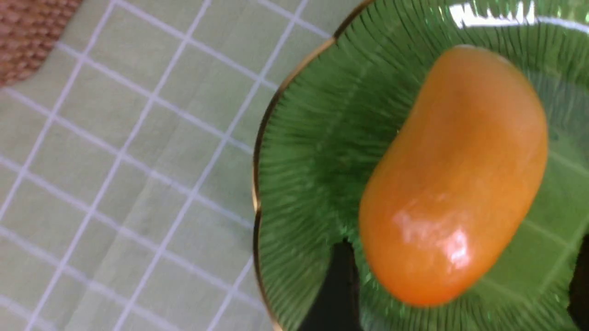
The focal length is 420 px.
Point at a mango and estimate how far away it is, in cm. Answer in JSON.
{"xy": [455, 174], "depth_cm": 15.3}
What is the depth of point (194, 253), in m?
0.242
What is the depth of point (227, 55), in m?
0.237
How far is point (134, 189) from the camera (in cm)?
24.3
